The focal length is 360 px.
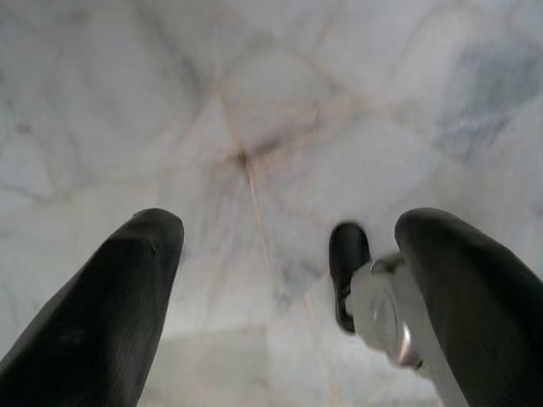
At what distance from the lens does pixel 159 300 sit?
0.079 metres

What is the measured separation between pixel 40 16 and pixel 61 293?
0.957 meters

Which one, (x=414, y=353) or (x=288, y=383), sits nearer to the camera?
(x=414, y=353)

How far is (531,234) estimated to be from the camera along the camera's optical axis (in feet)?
1.957

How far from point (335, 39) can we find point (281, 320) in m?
0.510

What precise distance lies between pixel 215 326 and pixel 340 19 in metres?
0.597

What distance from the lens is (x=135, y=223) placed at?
0.084 metres

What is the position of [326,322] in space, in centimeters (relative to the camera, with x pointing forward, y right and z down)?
(62.4, 9.5, 20.8)

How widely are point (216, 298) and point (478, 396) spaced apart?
2.006 feet

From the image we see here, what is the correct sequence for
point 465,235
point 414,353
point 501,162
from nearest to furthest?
point 465,235 < point 414,353 < point 501,162

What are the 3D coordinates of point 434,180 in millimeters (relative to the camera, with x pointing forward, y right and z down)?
(613, 280, -39)

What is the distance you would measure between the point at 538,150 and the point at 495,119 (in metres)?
0.087

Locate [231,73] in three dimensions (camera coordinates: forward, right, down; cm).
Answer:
(65.3, -7.4, -23.9)

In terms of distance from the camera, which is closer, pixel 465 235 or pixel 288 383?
pixel 465 235

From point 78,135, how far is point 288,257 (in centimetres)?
46.4

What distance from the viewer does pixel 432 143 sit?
24.18 inches

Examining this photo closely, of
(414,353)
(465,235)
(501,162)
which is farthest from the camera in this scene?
(501,162)

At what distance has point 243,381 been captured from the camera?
0.635 m

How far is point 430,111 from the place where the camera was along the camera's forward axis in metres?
0.616

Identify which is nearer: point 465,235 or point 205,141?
point 465,235

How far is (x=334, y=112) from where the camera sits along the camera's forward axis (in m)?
0.632

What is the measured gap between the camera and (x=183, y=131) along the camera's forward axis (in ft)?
2.165

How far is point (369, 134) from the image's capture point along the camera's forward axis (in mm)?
625
